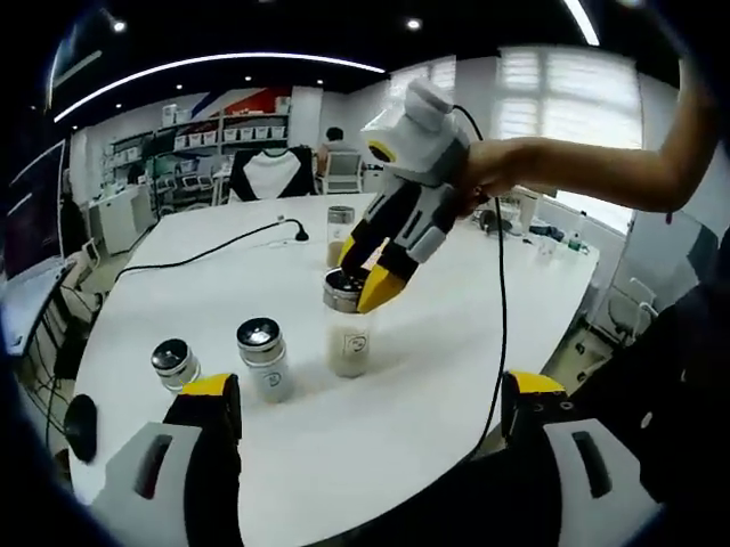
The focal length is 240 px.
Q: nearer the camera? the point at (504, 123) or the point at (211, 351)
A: point at (211, 351)
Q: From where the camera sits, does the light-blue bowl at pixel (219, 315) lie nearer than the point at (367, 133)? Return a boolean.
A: not in the image
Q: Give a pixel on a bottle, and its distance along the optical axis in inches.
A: (348, 339), 9 inches
